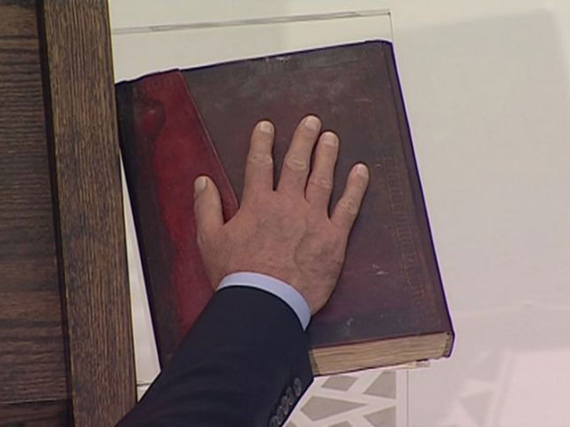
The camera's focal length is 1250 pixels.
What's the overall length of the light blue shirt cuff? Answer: approximately 82 mm
